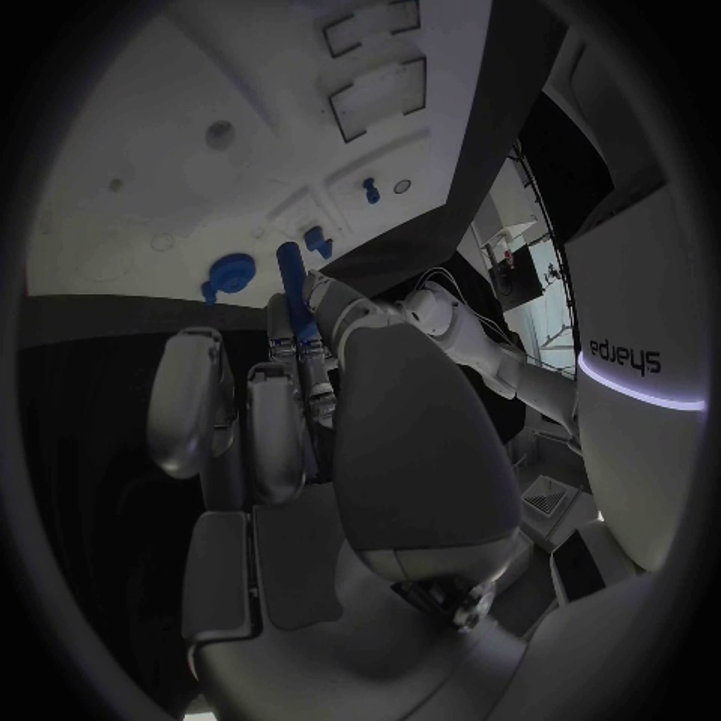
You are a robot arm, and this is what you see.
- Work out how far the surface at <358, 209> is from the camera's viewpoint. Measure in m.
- I'd estimate 0.224 metres.
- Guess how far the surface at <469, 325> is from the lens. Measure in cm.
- Around 45.0 centimetres.
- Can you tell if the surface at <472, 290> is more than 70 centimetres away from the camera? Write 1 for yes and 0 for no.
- 1
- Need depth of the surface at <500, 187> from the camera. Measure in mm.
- Close to 1033 millimetres.
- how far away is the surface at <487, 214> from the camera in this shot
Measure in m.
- Close to 1.114 metres.
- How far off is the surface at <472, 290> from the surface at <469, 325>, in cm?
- My estimate is 95.9 centimetres.
